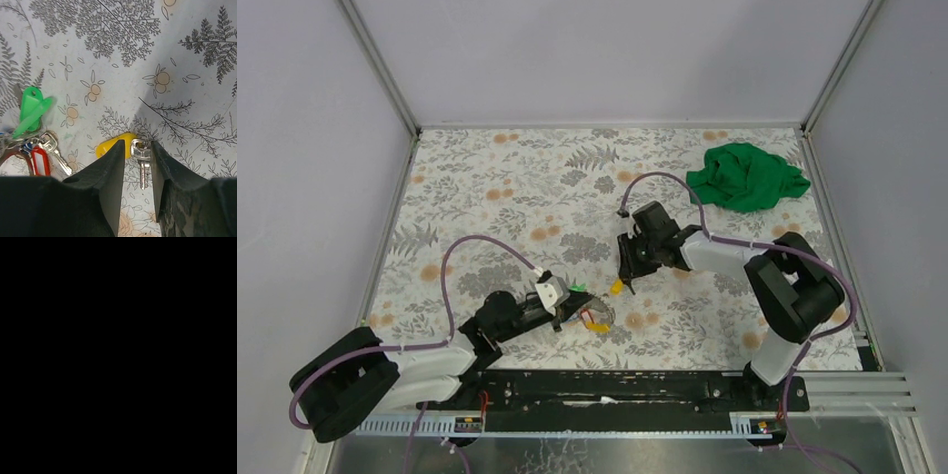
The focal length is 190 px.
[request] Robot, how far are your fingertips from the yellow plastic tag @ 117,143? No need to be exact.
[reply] Approximately 2cm
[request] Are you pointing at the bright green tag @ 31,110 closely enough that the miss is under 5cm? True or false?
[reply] False
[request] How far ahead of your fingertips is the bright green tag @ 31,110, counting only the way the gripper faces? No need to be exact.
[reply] Approximately 5cm
